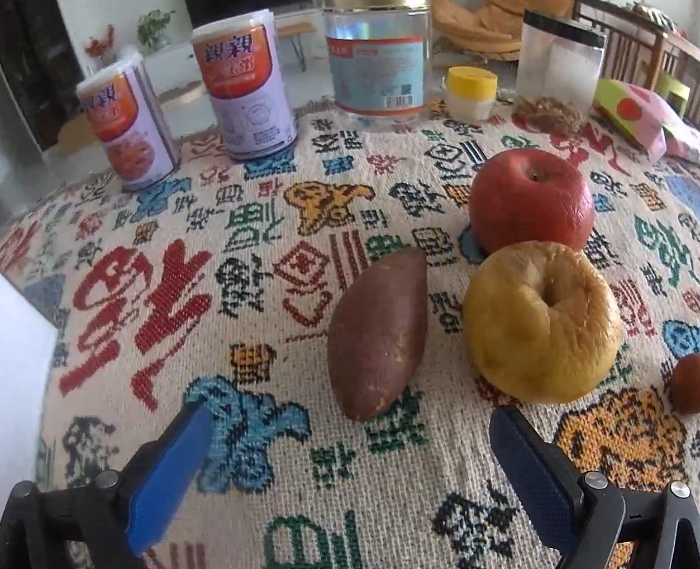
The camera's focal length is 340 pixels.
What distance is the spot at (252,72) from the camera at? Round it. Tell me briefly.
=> Its depth is about 0.20 m.
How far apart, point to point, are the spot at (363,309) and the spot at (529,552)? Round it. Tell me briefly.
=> The distance is about 0.12 m.
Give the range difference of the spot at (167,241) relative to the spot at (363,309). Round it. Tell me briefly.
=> It's 0.09 m deeper.
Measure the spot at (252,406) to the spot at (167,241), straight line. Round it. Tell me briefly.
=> I get 0.14 m.
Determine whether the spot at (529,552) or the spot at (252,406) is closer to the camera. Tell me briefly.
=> Going with the spot at (529,552).
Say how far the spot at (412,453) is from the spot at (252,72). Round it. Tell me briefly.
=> Around 0.25 m, point to point.
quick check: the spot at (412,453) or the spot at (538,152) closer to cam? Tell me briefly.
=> It's the spot at (412,453).
